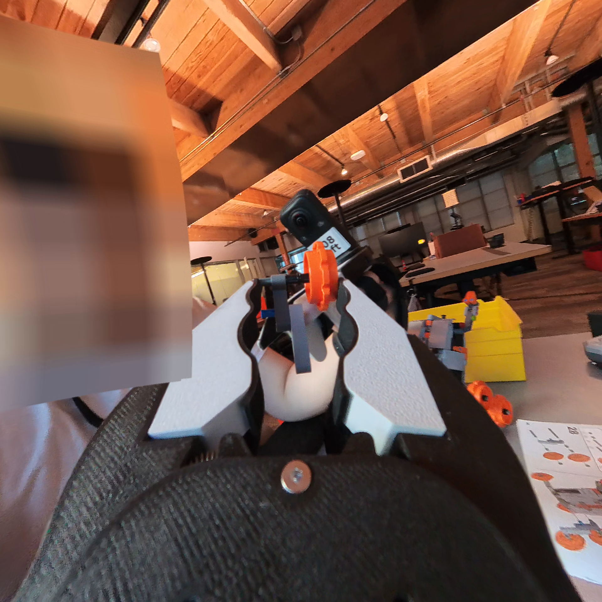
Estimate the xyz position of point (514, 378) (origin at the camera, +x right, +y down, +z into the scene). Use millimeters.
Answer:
(348, 126, 412)

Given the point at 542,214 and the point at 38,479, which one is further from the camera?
the point at 542,214

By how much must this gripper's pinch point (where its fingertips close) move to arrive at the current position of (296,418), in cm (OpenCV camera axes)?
(-0.7, 22.4, 30.0)

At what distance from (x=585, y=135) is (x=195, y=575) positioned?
7.681 meters

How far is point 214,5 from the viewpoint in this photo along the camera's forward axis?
1.926 m

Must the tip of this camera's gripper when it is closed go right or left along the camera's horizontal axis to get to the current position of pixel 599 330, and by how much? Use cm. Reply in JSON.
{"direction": "right", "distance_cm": 51.6}

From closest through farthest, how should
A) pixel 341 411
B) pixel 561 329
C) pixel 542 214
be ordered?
pixel 341 411 < pixel 561 329 < pixel 542 214

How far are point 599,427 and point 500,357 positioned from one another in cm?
13.6

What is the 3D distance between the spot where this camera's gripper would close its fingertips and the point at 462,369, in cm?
30.8

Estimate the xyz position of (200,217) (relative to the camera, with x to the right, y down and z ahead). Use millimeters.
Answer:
(-1652, -1374, 4139)

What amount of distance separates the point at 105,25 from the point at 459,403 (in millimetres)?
2882

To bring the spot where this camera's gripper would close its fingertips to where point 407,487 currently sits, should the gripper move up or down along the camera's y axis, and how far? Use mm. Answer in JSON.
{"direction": "down", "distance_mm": 49}

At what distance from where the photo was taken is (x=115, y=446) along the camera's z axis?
5.9 cm

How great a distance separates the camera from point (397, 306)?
0.240m

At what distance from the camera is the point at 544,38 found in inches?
151.21

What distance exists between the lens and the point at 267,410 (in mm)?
471

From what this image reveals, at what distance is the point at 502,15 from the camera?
2.006m

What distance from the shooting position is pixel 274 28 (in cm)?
252.3

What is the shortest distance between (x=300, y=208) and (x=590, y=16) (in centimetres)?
677.8

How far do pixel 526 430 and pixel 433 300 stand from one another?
175.1 cm

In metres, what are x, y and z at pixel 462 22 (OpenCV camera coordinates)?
(1.339, -2.303, 2.088)

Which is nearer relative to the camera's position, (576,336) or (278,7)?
(576,336)

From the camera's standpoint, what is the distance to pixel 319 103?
2712 millimetres

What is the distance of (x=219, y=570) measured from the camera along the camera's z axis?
0.129 feet

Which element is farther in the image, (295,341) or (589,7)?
(589,7)

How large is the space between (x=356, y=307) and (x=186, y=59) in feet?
11.939

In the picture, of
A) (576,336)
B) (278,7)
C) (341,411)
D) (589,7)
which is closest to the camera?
(341,411)
